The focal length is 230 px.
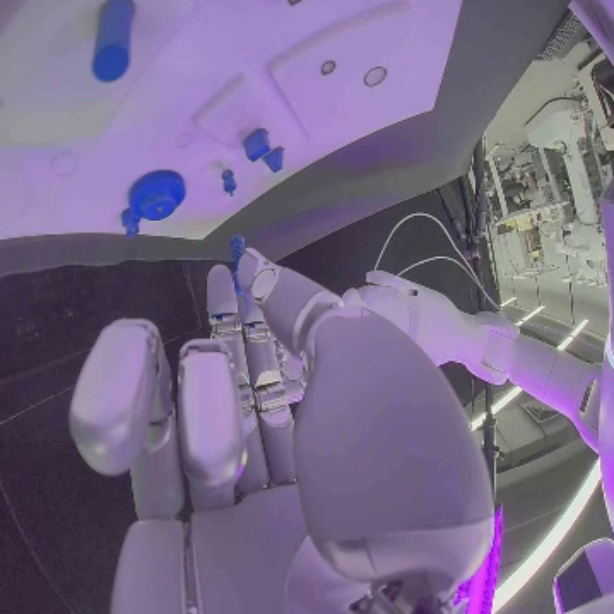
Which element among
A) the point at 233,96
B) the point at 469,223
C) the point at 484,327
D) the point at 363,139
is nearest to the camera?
the point at 233,96

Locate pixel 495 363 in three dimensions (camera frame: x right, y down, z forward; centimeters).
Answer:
(36.8, 7.6, 35.5)

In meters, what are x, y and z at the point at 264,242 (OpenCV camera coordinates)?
(-0.106, -0.131, 0.569)

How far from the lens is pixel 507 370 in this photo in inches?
13.61

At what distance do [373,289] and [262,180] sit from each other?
0.193 meters

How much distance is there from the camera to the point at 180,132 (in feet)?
0.528

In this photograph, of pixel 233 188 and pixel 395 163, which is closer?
pixel 233 188

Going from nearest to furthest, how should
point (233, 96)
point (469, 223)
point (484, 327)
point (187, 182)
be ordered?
1. point (233, 96)
2. point (187, 182)
3. point (484, 327)
4. point (469, 223)

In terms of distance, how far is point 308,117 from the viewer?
0.207 meters

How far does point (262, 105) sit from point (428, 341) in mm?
324

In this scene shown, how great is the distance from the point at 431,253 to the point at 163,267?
99.3cm

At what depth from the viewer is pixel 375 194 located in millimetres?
519

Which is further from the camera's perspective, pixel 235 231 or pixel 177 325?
pixel 177 325

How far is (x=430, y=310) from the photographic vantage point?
0.328 meters

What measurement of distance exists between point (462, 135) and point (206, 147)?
41.0 centimetres

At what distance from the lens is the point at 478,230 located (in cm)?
58.3

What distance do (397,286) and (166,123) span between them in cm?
32.0

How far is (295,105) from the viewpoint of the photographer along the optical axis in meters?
0.185

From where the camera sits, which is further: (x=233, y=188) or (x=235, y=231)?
(x=235, y=231)

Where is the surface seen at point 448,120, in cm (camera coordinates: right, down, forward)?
(20.7, -23.1, 27.1)

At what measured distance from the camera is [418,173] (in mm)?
459

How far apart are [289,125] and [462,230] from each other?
0.648 meters

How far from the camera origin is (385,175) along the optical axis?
0.423 meters
